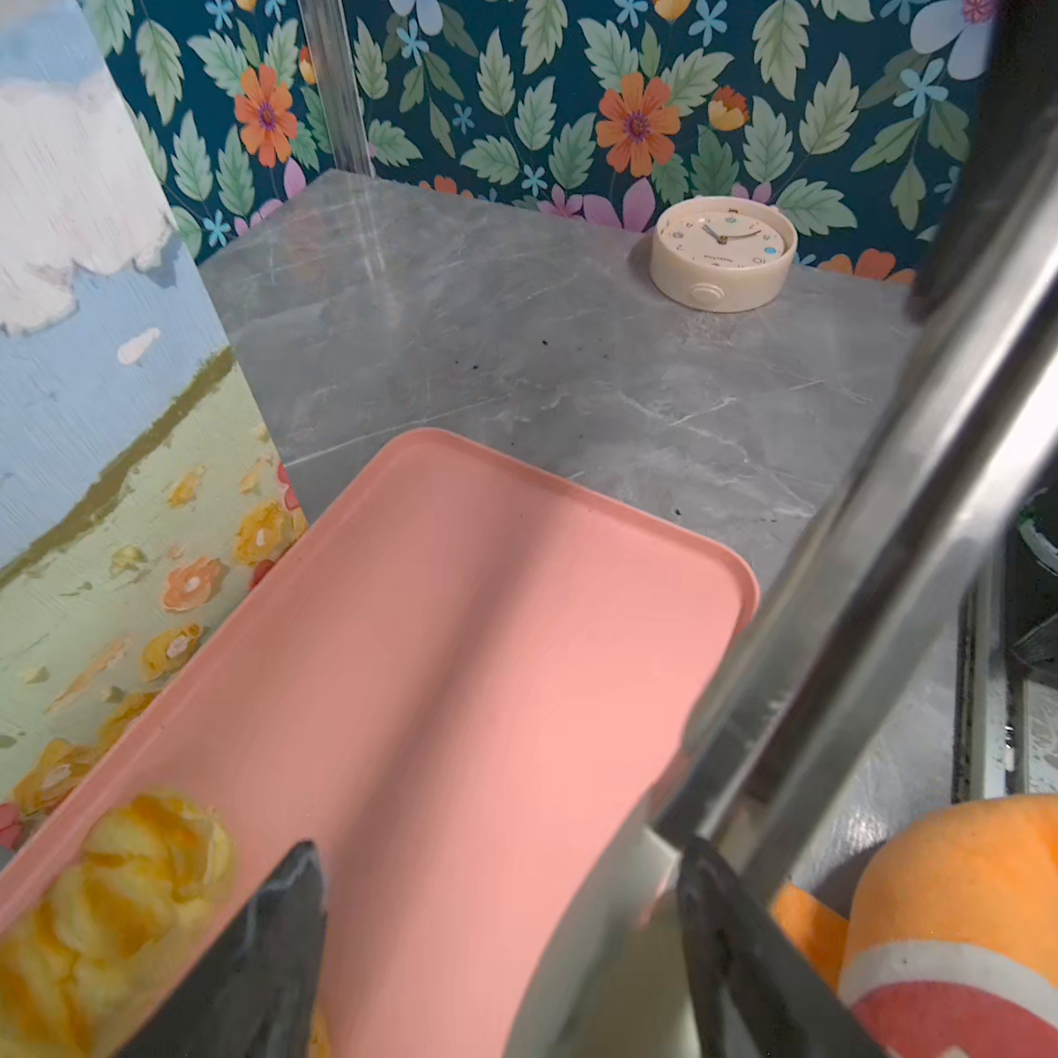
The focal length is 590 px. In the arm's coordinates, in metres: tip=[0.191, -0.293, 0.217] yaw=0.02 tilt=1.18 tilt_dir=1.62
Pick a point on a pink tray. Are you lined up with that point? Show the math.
Pink tray: at (431, 707)
Where the gripper would land if lowered vertically: (526, 1003)
Error right in the image ≈ -0.049 m
Error up in the image ≈ 0.122 m
Image right, in the arm's axes = (cos(yaw), sin(yaw)) = (cos(0.02), sin(0.02)) = (1.000, 0.020)
Image up, in the arm's axes = (-sin(yaw), cos(yaw)) = (-0.020, 1.000)
Move = error right × image right + error up × image up = -0.049 × (1.000, 0.020) + 0.122 × (-0.020, 1.000) = (-0.051, 0.121) m
Target = tip + move = (0.191, -0.293) + (-0.051, 0.121) = (0.140, -0.172) m
Distance to move = √((-0.051)² + 0.121²) = 0.131 m
Lined up (within 0.02 m)? 0.131 ≥ 0.02, so no
